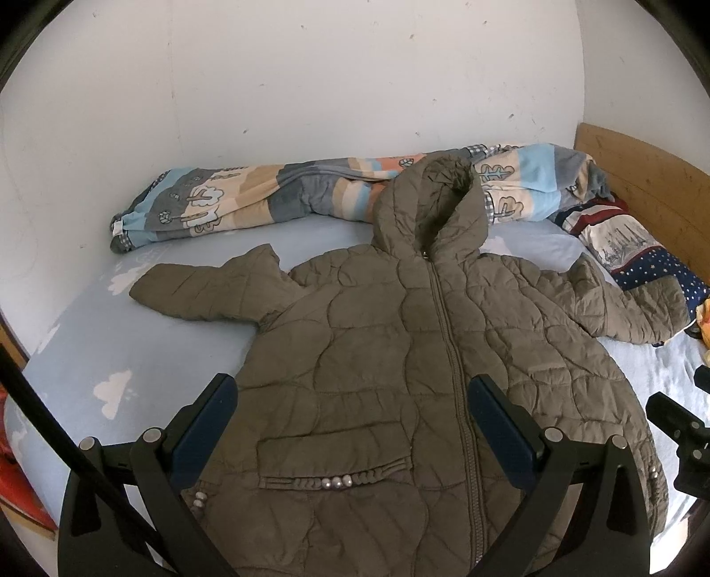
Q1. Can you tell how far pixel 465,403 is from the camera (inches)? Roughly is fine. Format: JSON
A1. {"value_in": 10}

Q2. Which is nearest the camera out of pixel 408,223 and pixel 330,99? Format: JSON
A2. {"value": "pixel 408,223"}

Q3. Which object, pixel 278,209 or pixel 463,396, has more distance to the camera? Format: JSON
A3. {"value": "pixel 278,209"}

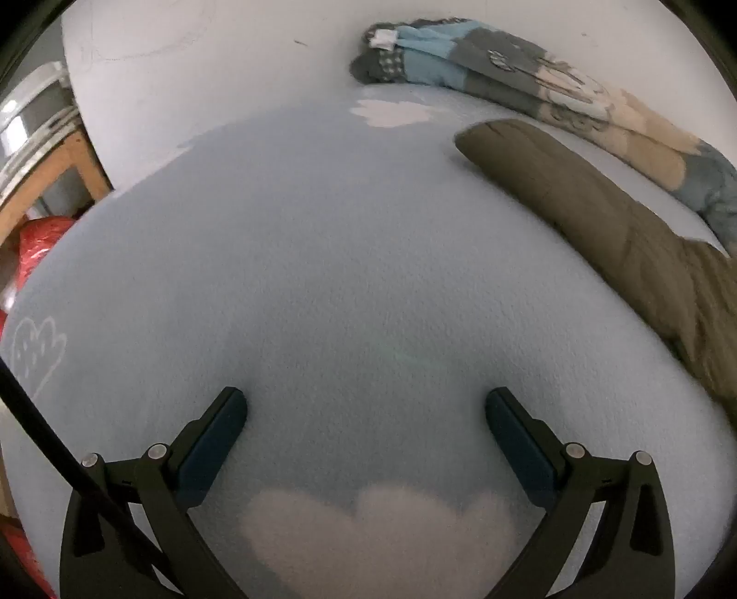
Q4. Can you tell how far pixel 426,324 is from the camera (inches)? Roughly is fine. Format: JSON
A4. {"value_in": 4}

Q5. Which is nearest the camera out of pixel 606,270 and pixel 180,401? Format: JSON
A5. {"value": "pixel 180,401"}

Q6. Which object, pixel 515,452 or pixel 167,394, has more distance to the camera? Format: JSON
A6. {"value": "pixel 167,394"}

